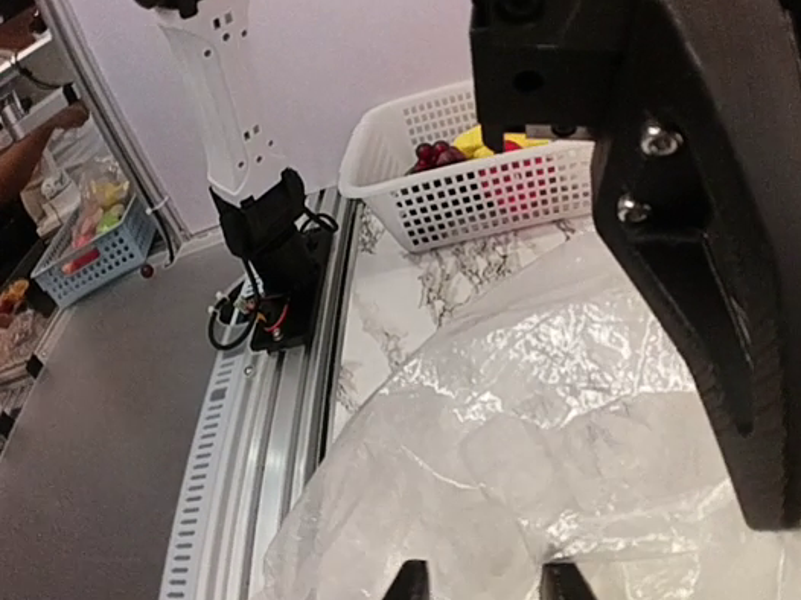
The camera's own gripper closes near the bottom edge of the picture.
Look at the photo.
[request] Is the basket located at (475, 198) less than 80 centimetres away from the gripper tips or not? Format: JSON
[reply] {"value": true}
